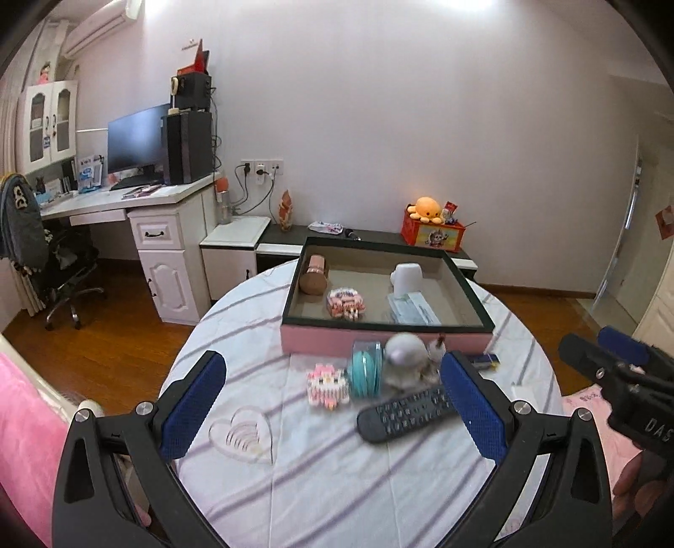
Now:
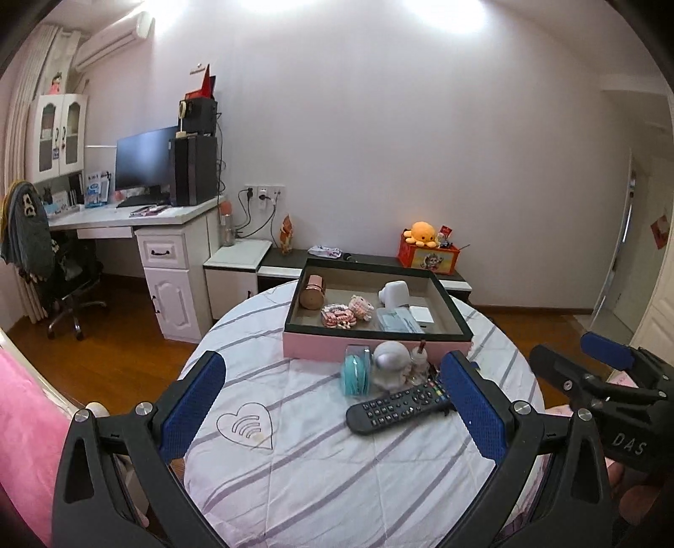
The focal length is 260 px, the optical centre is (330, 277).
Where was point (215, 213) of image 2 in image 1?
[211, 190]
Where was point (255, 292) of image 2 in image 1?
[254, 271]
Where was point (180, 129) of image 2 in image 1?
[172, 106]
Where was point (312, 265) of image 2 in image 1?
[313, 244]
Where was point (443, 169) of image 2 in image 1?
[448, 144]
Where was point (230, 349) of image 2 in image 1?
[225, 342]
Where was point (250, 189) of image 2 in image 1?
[246, 164]
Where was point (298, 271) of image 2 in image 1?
[298, 248]
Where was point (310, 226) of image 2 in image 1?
[310, 201]
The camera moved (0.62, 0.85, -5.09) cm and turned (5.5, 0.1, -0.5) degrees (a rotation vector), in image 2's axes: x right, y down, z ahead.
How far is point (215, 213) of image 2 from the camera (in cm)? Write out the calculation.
In image 1: (211, 190)
Lens distortion: too large to triangulate
Depth ≈ 134.6 cm
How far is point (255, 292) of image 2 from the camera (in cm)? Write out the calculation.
In image 1: (254, 271)
Lens distortion: small
Corrected for the turn = (254, 271) rotated by (-5.5, -0.1, 0.5) degrees = (253, 295)
Disparity in y = 295 - 292 = 3 px, too small to triangulate
Depth ≈ 132.6 cm
